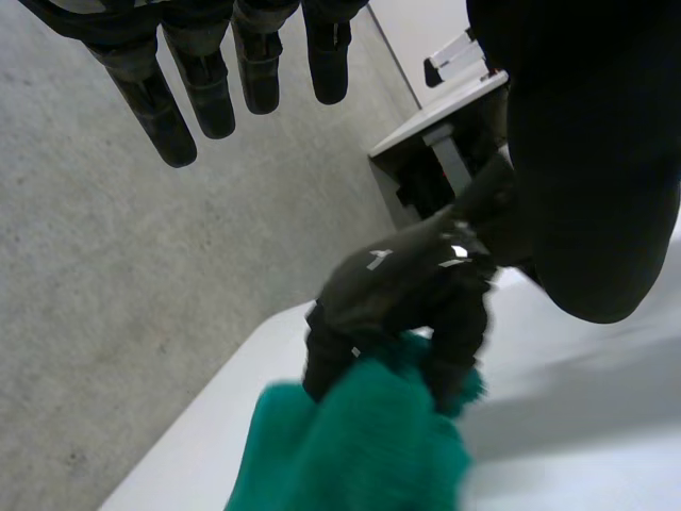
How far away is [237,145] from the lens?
1072 mm

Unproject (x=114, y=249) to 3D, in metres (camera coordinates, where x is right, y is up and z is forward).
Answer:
(-0.390, 0.016, 0.712)

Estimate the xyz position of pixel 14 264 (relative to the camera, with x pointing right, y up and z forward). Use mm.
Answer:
(-463, -8, 585)

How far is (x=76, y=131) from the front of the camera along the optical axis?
0.73m

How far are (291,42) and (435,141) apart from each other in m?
0.65

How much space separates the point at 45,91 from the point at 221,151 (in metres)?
0.38

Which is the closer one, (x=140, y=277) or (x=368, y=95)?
(x=140, y=277)

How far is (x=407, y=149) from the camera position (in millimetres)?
1799

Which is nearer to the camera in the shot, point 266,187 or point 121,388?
point 121,388

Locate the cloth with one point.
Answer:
[350, 447]

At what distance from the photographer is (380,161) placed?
179.9 centimetres

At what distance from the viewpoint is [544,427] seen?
29.4 cm

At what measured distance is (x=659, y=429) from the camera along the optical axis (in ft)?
0.81

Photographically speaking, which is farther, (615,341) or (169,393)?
(169,393)

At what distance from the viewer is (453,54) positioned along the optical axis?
1.76m

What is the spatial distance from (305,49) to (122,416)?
55.83 inches

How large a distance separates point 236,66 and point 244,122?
188 millimetres

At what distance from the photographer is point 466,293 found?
0.738ft
